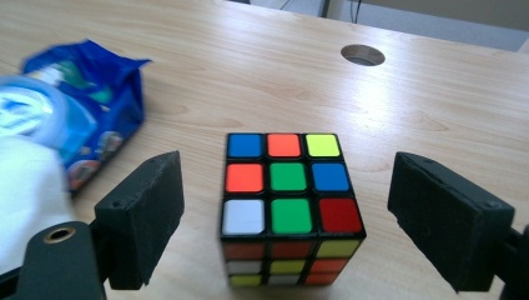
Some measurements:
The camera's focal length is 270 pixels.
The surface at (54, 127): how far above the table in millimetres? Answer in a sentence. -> Its height is 23mm.
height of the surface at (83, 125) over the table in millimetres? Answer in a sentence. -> It's 15mm up.
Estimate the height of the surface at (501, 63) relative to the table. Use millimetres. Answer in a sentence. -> It's 0mm up.
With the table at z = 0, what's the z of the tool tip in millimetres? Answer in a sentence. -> I'd estimate 62mm.
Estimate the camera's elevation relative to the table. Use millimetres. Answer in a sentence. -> It's 151mm up.
